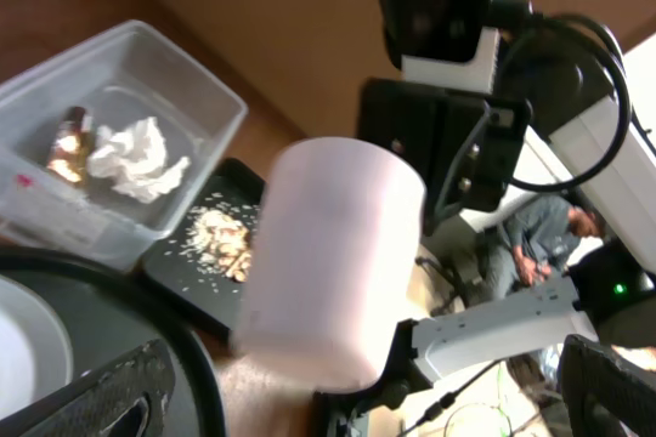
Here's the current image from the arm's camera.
Query: tcp to the plate at column 24, row 351 along the approach axis, how far
(in meters) Use a full sentence.
Result: The remaining forward travel before the fingers are even with the plate at column 24, row 351 is 0.183 metres.
Query: gripper to the plate at column 24, row 351: go left or go right? Use a full sentence.
Result: To line up with the plate at column 24, row 351, the gripper must shift left.
